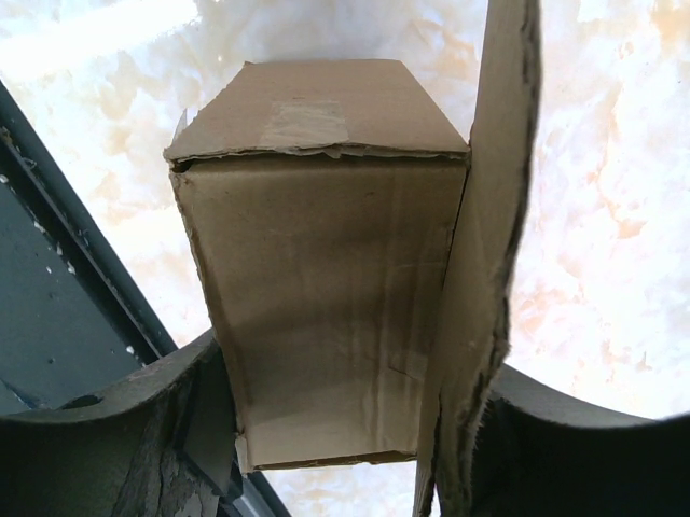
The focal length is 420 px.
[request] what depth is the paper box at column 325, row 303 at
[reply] It's about 10.2 centimetres away.
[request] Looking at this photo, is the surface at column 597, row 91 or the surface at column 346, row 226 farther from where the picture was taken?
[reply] The farther one is the surface at column 597, row 91.
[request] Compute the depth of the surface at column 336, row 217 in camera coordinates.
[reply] About 8.9 centimetres from the camera.
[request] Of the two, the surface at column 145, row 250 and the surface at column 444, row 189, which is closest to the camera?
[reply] The nearer one is the surface at column 444, row 189.
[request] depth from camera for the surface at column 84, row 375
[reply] Maybe 22.3 centimetres.
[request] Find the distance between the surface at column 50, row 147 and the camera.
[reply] I'd estimate 17.1 centimetres.
